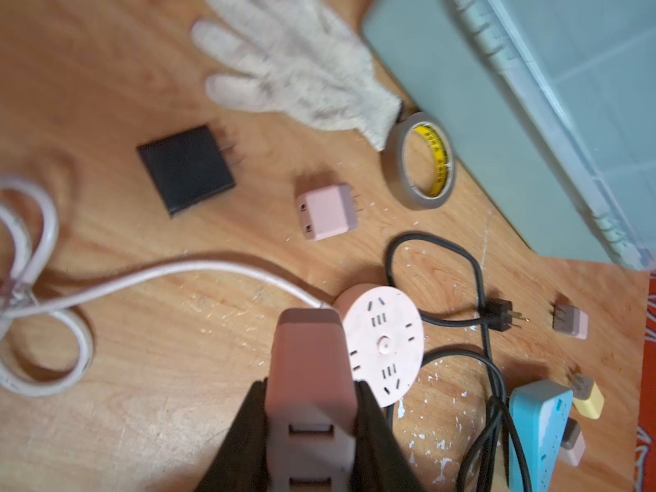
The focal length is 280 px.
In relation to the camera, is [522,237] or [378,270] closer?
[378,270]

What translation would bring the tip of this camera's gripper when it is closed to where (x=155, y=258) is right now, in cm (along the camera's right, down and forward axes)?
(-11.8, -4.0, 9.4)

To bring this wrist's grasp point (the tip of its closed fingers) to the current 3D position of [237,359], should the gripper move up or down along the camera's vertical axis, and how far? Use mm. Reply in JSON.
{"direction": "down", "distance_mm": 37}

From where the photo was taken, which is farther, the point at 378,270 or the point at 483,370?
the point at 483,370

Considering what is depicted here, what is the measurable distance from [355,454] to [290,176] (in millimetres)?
209

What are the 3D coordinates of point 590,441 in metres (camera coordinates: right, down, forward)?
(0.441, 0.310, 0.512)

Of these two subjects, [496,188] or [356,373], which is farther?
[496,188]

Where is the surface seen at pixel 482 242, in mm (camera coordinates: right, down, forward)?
(202, -4, 383)

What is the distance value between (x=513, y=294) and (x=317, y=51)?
0.393 m

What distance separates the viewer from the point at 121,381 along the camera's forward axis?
0.178 metres

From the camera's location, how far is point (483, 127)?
298mm

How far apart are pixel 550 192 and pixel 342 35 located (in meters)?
0.272

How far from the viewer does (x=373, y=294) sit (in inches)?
10.01

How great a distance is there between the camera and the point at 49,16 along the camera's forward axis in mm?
162

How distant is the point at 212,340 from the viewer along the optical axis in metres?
0.209

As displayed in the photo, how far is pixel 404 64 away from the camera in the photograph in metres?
0.282

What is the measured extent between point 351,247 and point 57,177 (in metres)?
0.232

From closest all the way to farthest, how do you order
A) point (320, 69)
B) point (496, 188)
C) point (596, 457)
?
1. point (320, 69)
2. point (496, 188)
3. point (596, 457)

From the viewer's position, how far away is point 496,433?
1.223 feet

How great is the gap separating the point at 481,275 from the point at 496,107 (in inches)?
7.43

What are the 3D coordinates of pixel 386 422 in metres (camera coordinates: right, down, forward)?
(0.015, 0.044, 0.077)

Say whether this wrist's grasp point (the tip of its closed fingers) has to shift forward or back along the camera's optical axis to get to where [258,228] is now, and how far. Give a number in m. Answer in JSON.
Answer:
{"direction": "forward", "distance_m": 0.134}

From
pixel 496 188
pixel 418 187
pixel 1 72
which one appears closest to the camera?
pixel 1 72

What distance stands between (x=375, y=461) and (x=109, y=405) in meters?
0.198

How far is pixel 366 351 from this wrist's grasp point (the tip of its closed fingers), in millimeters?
161

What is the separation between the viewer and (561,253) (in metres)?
0.401

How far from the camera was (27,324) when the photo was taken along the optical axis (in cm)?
15.4
